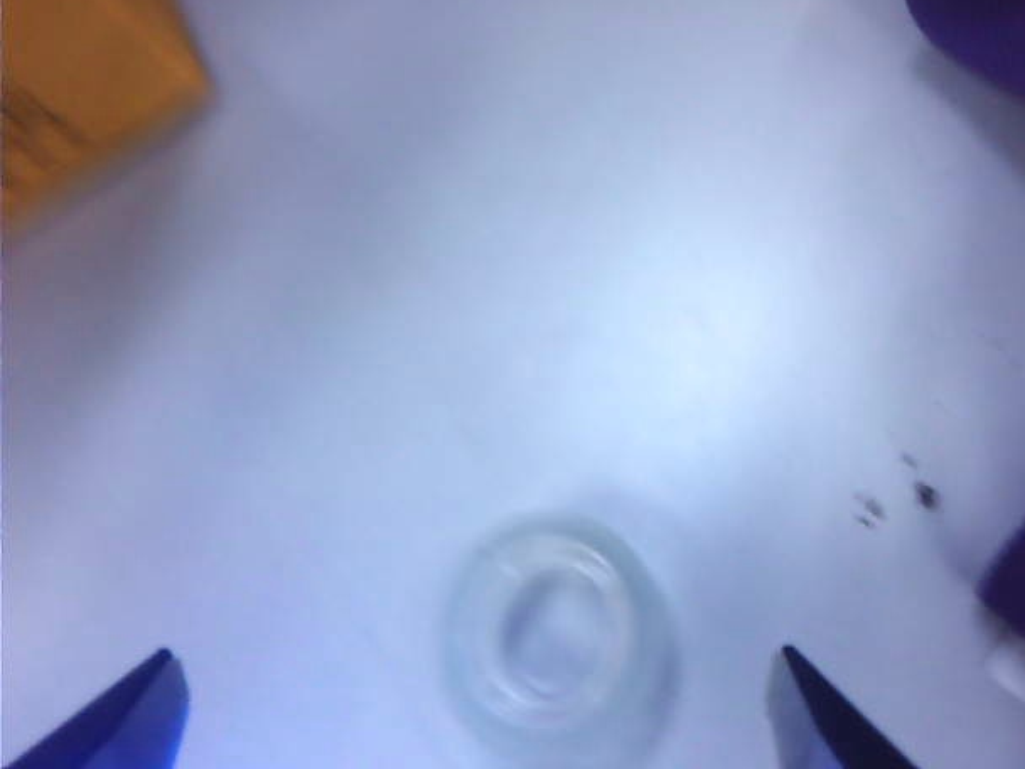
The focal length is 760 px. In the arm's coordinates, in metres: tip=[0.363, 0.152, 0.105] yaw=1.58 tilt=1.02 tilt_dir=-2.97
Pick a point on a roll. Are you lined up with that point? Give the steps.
Roll: at (553, 636)
Where the gripper would land, going straight down: (601, 692)
Error right in the picture: about -0.011 m
Error up in the picture: about 0.011 m
Picture right, in the arm's axes = (cos(yaw), sin(yaw)) = (cos(1.58), sin(1.58)) = (-0.009, 1.000)
Picture up, in the arm's axes = (-sin(yaw), cos(yaw)) = (-1.000, -0.009)
Move = error right * picture right + error up * picture up = -0.011 * (-0.009, 1.000) + 0.011 * (-1.000, -0.009) = (-0.011, -0.011) m
Goal = tip + move = (0.363, 0.152) + (-0.011, -0.011) = (0.352, 0.141) m
Distance to move = sqrt((-0.011)^2 + (-0.011)^2) = 0.016 m
Lined up (within 0.02 m)? 0.016 < 0.02, so yes
